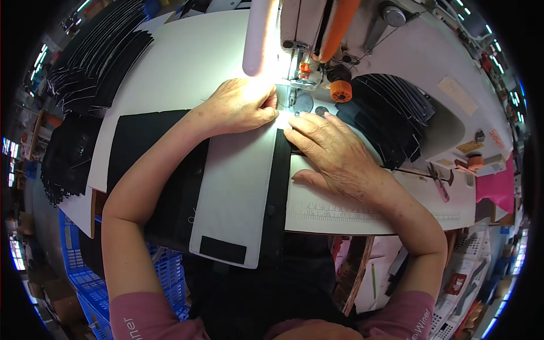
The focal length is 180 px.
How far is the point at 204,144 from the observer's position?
0.745 ft

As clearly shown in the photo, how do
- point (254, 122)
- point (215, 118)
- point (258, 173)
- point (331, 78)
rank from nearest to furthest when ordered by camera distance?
point (331, 78)
point (215, 118)
point (254, 122)
point (258, 173)

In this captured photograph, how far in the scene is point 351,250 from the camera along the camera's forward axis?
0.534m

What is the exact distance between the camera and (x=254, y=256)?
20.4 cm

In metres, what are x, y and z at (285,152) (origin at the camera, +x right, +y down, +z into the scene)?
(0.022, -0.034, 0.237)

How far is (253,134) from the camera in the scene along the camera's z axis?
235mm

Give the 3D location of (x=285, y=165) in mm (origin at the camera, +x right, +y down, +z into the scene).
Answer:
(22, -17, 235)

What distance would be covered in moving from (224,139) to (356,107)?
20.3 cm

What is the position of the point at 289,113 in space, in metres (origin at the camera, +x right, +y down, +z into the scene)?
(0.030, -0.098, 0.254)

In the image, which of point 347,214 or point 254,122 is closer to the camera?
point 254,122

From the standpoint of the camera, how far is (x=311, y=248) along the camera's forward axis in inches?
15.59

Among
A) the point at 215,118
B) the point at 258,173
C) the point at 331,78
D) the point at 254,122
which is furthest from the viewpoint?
the point at 258,173

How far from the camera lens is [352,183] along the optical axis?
0.199 metres

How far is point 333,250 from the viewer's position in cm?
76.0

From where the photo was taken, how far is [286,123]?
24.6 centimetres

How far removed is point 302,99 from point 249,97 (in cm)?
11.3

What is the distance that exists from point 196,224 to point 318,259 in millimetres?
324

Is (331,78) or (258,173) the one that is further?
(258,173)

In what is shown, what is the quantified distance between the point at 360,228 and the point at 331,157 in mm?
122

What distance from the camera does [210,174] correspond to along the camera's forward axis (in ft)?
0.731

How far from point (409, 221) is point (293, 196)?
7.23 inches

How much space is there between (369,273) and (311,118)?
617 mm

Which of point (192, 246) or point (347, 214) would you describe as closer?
point (192, 246)
